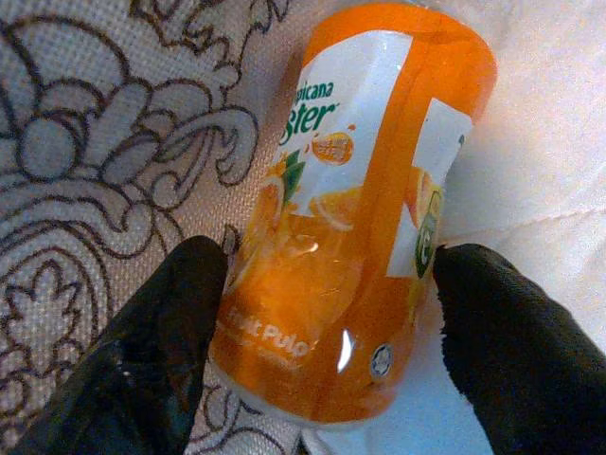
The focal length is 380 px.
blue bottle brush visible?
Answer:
no
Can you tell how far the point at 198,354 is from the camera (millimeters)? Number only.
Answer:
73
